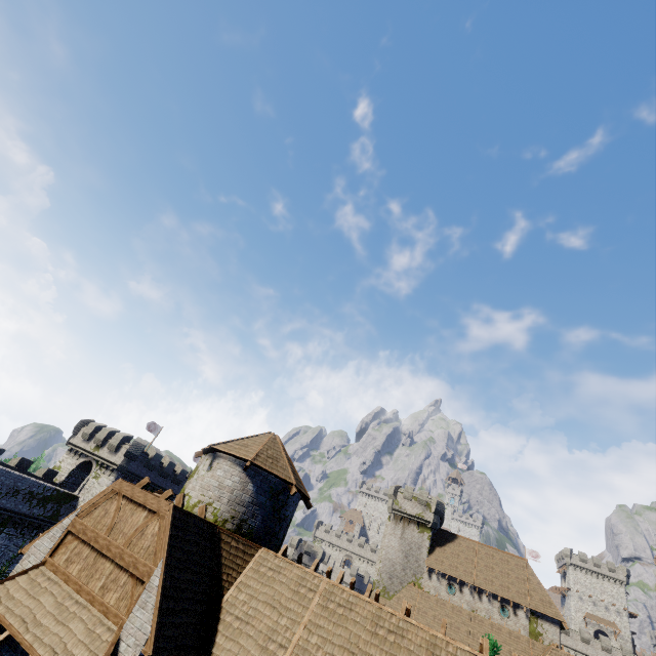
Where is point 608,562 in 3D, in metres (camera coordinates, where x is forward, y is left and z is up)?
(73.00, -62.39, -52.13)

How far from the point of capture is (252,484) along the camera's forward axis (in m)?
14.9

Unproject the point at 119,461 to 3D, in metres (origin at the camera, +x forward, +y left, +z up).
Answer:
(34.78, 22.12, -14.18)

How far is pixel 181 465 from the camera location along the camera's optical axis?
41.2 meters

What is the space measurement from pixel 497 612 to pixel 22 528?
2032 inches

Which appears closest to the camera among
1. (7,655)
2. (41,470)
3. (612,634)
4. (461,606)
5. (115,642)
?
(115,642)

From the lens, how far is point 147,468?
36781mm

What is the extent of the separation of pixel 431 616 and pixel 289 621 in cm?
3875

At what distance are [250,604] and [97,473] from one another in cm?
3260

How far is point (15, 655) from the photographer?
9523 millimetres

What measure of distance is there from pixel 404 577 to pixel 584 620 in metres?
57.2

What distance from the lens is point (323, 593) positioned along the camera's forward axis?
39.2 ft

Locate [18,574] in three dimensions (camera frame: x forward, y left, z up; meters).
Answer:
(10.76, 10.14, -8.09)

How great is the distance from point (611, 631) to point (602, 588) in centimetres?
709

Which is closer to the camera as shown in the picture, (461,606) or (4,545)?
(4,545)

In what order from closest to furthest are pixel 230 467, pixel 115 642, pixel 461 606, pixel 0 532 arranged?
pixel 115 642
pixel 230 467
pixel 0 532
pixel 461 606

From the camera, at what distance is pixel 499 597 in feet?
130

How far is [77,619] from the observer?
949 cm

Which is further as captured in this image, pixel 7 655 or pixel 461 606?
pixel 461 606

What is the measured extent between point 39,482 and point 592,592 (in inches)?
4062

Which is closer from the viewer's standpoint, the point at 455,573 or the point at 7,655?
the point at 7,655

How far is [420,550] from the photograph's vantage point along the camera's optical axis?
149 feet

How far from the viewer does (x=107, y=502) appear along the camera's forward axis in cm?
1212
